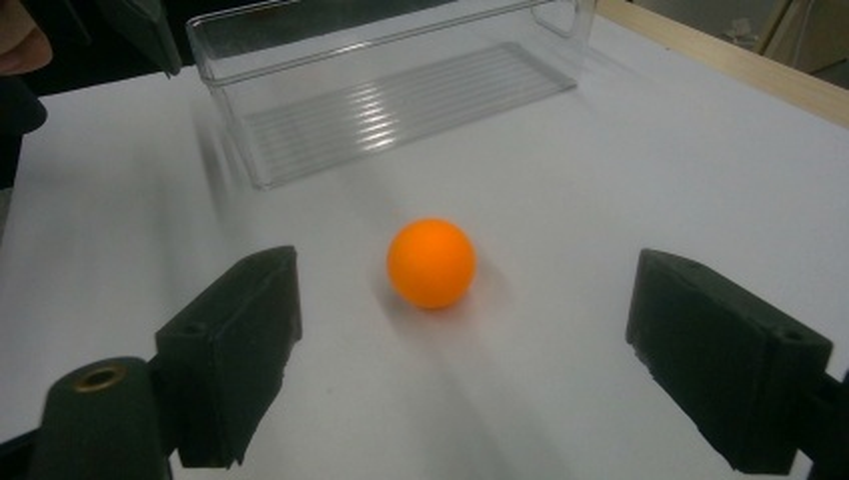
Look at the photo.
Is the bright orange ball at pixel x=431, y=251 more than 2.2 centimetres in width? (Y/N)

Y

the depth at the bright orange ball at pixel x=431, y=251? I need it in cm. Roughly is fine. Don't use digits.

eighteen centimetres

